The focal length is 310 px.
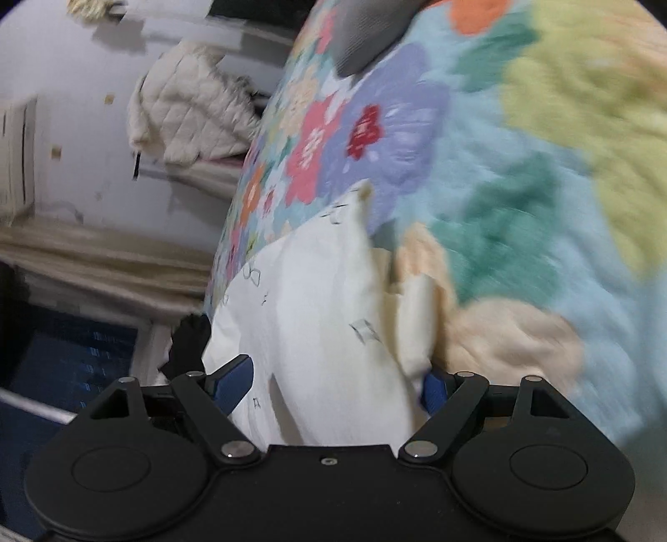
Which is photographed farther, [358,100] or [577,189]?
[358,100]

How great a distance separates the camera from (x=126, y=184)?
1.497 meters

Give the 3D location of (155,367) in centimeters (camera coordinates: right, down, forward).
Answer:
(-87.7, 39.2, 137.5)

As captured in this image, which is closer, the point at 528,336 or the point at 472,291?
the point at 528,336

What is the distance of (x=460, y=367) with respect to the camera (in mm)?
110

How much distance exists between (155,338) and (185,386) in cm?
167.1

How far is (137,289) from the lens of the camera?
1.365 metres

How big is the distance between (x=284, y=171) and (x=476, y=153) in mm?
361

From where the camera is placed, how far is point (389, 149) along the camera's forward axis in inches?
6.84

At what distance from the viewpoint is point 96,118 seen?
117.0cm

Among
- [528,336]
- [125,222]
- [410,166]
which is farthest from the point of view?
[125,222]

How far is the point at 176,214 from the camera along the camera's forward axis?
1.709 m

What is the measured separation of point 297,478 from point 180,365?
81.8cm

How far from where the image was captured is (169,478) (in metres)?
0.044

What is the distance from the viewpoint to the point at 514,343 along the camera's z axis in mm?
93

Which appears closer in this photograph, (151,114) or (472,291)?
(472,291)

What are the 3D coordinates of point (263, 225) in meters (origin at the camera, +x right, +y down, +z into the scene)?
(-0.101, -0.101, 0.470)

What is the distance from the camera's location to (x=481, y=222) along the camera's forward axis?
10.8 centimetres

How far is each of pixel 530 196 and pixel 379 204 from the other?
3.87 inches

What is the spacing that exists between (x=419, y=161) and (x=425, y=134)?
0.056 ft

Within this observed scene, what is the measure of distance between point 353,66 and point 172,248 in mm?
1747

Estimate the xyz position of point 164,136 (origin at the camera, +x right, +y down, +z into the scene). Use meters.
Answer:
(-0.710, -0.668, 1.098)

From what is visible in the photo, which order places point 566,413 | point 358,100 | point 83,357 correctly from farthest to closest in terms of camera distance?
point 83,357 → point 358,100 → point 566,413
